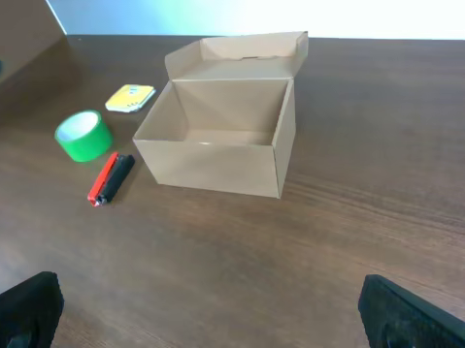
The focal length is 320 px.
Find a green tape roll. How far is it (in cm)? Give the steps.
Location: (83, 138)
Edges: (64, 148), (104, 125)
Size in the image = sqrt((104 - 64)**2 + (148 - 125)**2) = 46 px
Physical size ~ 8.1 cm
Distance from the camera = focal length * physical size / size in the image = 320 * 8.1 / 46 = 56.3 cm
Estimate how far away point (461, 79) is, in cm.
49.6
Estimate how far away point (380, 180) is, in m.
0.411
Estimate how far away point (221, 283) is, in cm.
37.1
